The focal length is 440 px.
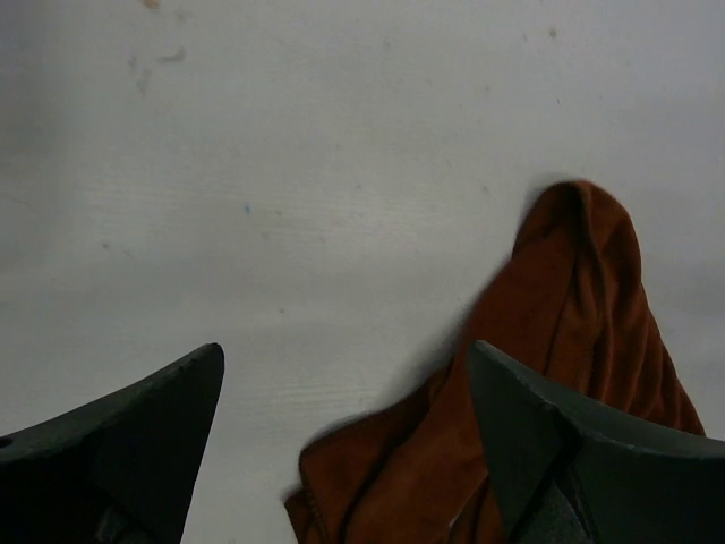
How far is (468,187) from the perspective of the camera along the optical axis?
29.9 centimetres

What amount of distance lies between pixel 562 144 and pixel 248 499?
320 millimetres

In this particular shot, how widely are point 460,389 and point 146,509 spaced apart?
213 millimetres

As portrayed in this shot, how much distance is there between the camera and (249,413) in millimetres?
264

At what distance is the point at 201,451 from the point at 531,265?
24.5 centimetres

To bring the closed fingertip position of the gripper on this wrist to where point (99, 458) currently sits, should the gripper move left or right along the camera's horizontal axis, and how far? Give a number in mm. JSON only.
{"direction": "left", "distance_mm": 40}

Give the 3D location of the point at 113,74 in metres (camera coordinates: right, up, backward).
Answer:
(-0.136, 0.107, -0.232)

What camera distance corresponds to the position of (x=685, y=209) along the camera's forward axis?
360mm

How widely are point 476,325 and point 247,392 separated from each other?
0.153 metres

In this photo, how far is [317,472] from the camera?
10.48 inches

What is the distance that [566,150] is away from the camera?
0.321m

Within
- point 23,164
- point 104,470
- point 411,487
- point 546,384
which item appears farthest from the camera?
point 411,487

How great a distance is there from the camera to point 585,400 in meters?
0.094

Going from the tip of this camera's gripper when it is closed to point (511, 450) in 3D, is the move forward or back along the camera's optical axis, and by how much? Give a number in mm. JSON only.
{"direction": "back", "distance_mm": 41}

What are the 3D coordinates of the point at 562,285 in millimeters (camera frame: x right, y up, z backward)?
(131, -6, -299)

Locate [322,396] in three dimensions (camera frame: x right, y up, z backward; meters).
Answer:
(-0.030, -0.076, -0.277)

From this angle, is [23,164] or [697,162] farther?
[697,162]

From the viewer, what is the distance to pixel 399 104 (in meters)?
0.281

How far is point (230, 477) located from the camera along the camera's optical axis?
26.3 centimetres

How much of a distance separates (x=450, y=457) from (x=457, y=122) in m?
0.217

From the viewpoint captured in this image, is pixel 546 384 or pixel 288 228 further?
pixel 288 228

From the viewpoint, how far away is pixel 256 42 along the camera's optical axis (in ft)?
0.829

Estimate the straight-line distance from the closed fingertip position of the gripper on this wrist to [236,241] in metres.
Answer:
0.136

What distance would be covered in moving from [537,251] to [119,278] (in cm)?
26.0

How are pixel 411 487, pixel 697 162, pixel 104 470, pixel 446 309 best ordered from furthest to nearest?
pixel 697 162
pixel 446 309
pixel 411 487
pixel 104 470

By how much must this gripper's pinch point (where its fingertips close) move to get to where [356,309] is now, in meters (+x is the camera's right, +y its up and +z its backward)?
(0.000, 0.003, -0.132)

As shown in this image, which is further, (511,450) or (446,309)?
(446,309)
